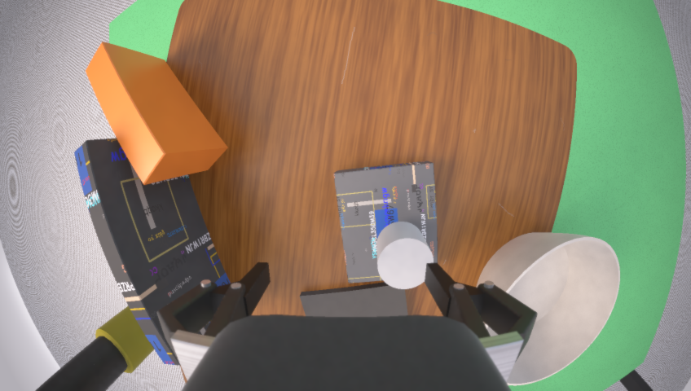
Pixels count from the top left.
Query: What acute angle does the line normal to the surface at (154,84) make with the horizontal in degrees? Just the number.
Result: 0
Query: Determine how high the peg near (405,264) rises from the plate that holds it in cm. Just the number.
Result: 3.5
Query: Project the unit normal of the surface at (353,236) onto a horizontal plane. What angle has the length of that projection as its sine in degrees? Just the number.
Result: 0
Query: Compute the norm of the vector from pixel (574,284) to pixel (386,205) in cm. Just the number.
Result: 20.8
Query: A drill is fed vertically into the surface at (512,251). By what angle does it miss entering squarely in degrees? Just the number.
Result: 74
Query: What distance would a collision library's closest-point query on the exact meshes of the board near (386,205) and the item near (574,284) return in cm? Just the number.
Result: 4.0
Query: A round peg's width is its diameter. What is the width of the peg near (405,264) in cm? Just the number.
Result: 3.5
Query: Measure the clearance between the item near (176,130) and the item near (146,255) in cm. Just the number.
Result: 0.5
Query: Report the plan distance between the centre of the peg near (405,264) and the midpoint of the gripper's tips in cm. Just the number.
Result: 3.4
